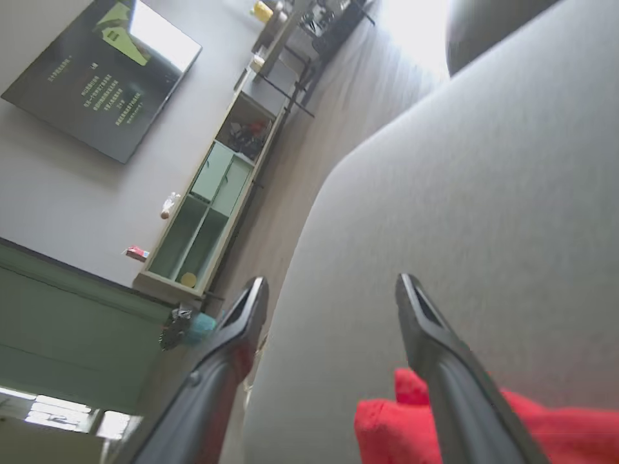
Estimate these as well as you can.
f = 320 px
* **the garment near [596, 431] camera range:** 0.4ft.
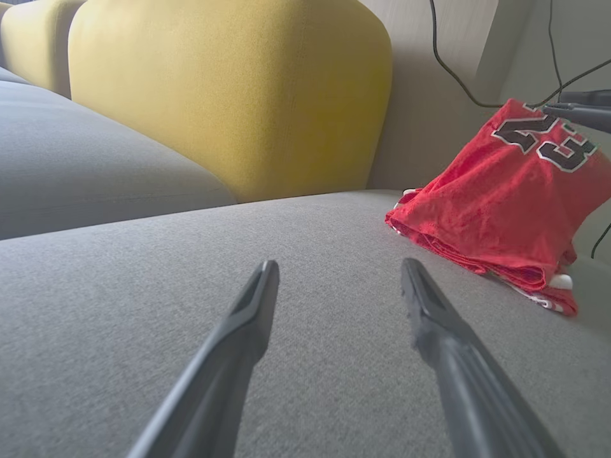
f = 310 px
* **the garment near [503, 204] camera range:** 0.8ft.
